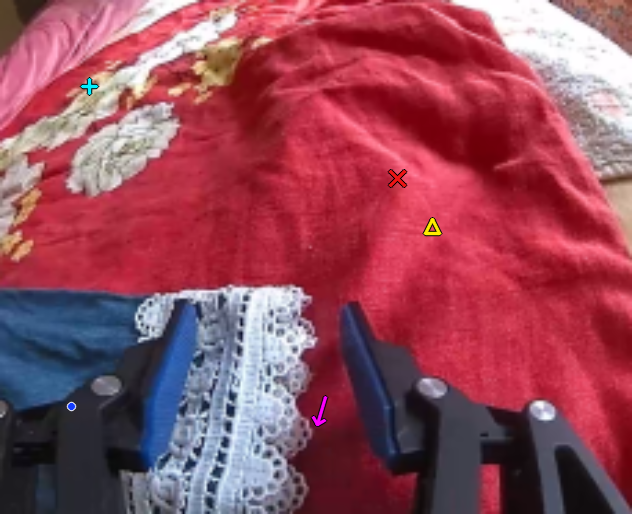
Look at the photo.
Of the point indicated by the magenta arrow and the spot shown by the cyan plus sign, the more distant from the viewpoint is the spot shown by the cyan plus sign.
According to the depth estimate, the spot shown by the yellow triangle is 15.0 cm from the camera.
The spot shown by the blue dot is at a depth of 6.3 cm.
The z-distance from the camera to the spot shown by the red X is 16.2 cm.
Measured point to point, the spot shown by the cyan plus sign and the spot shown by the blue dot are 51.3 cm apart.
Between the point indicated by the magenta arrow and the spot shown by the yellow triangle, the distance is 8.5 cm.
